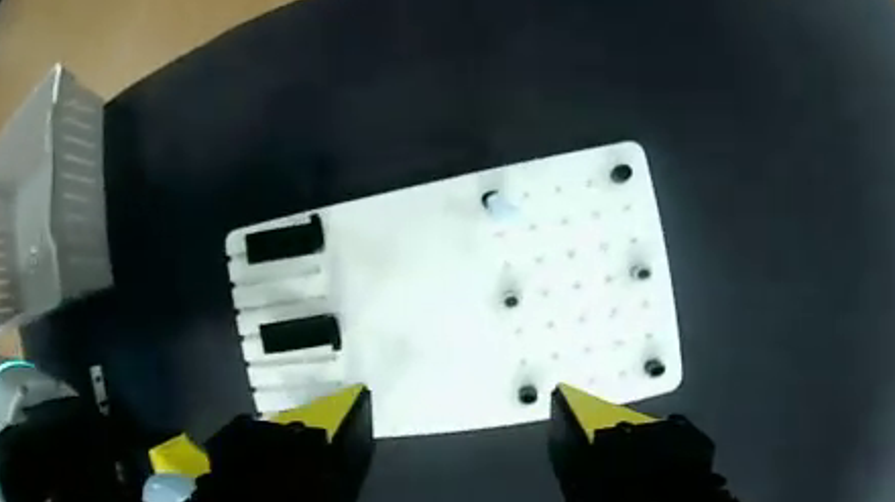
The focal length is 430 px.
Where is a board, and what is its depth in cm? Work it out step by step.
Location: (468, 295)
Edges: (431, 184), (480, 429)
Apparent span = √((480 − 431)² + (429 − 184)²) = 250 px
Real span ≈ 16.0 cm
Distance from the camera = focal length × real span / apparent span = 430 × 16.0 / 250 = 27.5 cm
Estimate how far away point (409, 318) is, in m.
0.266
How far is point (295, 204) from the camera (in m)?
0.285
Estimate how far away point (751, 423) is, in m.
0.240
